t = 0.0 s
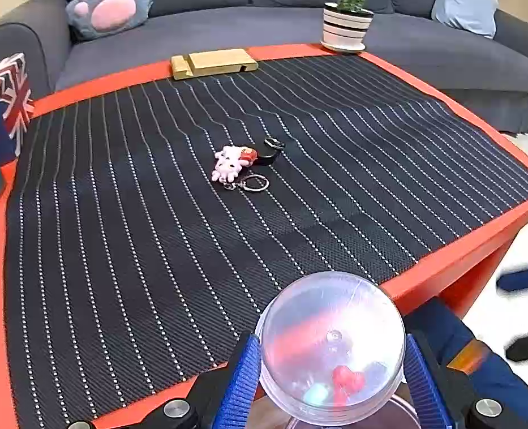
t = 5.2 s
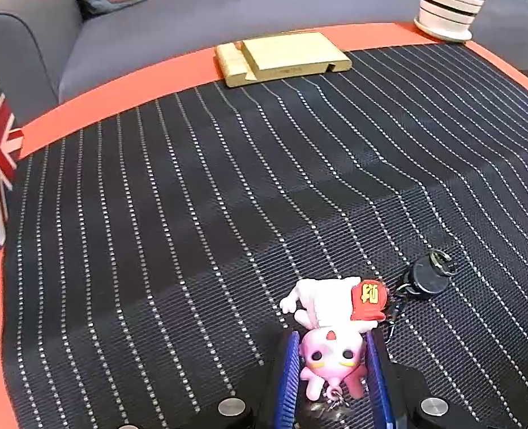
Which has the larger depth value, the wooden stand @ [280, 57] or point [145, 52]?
point [145, 52]

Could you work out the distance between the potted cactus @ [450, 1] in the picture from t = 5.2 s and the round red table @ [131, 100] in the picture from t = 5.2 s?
410 mm

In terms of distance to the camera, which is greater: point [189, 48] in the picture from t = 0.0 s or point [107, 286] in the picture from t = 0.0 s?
point [189, 48] in the picture from t = 0.0 s

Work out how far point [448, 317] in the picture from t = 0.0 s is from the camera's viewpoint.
477 mm

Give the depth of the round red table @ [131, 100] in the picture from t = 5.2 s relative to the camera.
327 mm

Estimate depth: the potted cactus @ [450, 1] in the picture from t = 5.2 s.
354 mm

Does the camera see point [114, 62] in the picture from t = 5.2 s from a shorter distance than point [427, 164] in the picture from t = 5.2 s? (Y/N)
N

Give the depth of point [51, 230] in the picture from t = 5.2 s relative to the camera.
229 mm

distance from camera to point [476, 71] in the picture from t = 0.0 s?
1070 mm

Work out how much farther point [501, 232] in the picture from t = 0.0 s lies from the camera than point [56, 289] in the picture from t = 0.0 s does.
58 mm

